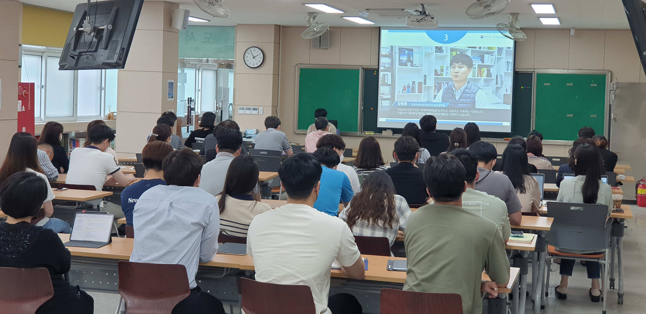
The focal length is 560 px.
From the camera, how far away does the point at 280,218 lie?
2.35 m

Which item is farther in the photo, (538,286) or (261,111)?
(261,111)

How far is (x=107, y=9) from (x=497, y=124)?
7222 mm

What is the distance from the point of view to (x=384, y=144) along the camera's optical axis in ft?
35.7

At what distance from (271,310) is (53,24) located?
934 cm

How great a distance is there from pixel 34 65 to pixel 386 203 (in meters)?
8.65

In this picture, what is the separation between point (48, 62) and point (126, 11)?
5539mm

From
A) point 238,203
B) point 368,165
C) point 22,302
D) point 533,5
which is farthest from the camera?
point 533,5

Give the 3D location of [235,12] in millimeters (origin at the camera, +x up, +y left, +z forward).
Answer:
(2444, 1479, 9453)

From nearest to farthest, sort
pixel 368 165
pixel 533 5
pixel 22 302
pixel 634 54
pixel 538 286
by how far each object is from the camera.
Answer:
pixel 22 302 < pixel 538 286 < pixel 368 165 < pixel 533 5 < pixel 634 54

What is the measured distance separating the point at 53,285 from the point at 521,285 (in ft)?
9.07

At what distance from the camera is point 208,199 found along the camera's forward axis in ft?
8.84

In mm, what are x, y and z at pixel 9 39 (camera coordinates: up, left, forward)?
(1111, 2977, 5301)

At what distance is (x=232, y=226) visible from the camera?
3.32m

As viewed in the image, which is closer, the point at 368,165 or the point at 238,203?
the point at 238,203

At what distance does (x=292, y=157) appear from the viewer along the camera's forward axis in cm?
253

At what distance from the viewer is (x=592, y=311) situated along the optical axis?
4.26m

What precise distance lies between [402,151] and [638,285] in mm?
2487

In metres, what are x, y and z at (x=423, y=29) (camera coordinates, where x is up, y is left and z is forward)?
(2.39, -1.88, 10.43)

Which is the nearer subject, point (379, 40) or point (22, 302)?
point (22, 302)

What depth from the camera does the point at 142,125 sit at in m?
8.87

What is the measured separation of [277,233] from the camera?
2328mm

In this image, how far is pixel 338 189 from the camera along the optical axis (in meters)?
4.06
